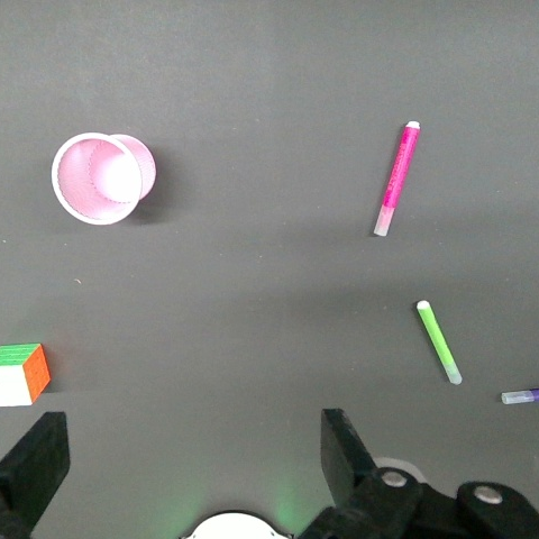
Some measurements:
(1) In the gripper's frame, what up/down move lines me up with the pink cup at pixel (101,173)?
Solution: up 14.7 centimeters
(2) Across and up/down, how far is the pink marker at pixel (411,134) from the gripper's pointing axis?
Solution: right 22.0 centimeters, up 19.0 centimeters
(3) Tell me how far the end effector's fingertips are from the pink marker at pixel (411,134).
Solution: approx. 44.6 centimeters
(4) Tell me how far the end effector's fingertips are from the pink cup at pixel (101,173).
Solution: approx. 39.3 centimeters
